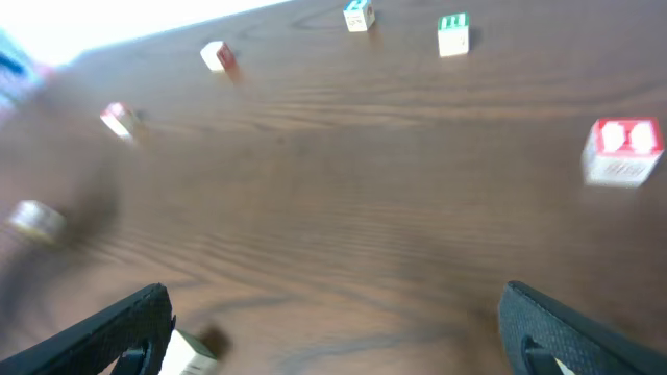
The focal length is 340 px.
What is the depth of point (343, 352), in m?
0.214
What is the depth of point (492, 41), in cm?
35.6
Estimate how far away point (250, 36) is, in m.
0.568
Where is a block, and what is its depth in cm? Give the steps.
Pixel: (623, 149)
Edge pixels: (622, 118), (622, 185)
Size in the image = 185 − 118 = 67 px
True size ≈ 4.4 cm
Depth = focal length × true size ÷ size in the image = 340 × 4.4 ÷ 67 = 22.3 cm
